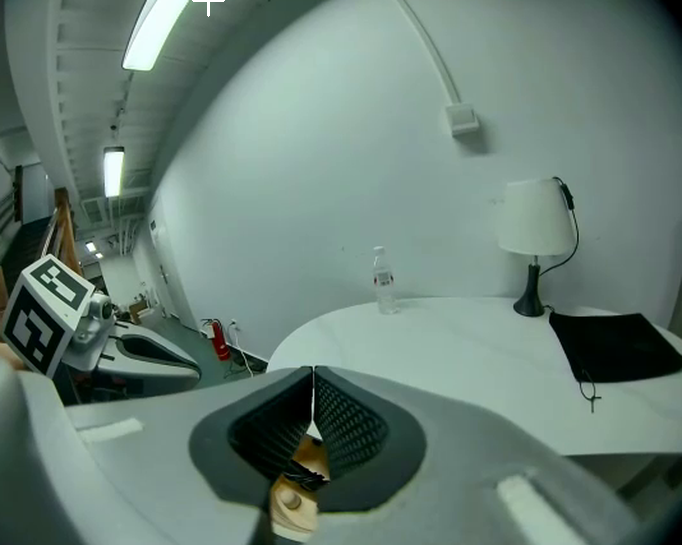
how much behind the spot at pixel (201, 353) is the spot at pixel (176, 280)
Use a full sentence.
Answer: In this image, the spot at pixel (176, 280) is behind the spot at pixel (201, 353) by roughly 27.7 cm.
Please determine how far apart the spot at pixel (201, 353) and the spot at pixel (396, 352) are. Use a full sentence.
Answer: The distance of the spot at pixel (201, 353) from the spot at pixel (396, 352) is about 238.8 cm.
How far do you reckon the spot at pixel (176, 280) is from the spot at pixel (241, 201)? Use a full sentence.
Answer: Going straight from the spot at pixel (176, 280) to the spot at pixel (241, 201) covers 203.0 cm.
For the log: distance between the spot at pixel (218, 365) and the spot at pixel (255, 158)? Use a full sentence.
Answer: A straight line from the spot at pixel (218, 365) to the spot at pixel (255, 158) would be 190.0 cm long.
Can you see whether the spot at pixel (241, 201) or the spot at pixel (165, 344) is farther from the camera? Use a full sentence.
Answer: Comparing the spot at pixel (165, 344) and the spot at pixel (241, 201), the more distant object is the spot at pixel (241, 201).
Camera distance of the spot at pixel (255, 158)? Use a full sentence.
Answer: The camera sees the spot at pixel (255, 158) at a depth of 90.8 cm.
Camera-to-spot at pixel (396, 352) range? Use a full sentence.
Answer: The distance from the camera to the spot at pixel (396, 352) is 45.6 cm.
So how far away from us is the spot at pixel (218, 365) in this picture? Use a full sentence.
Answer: The spot at pixel (218, 365) has a depth from the camera of 161.9 cm.
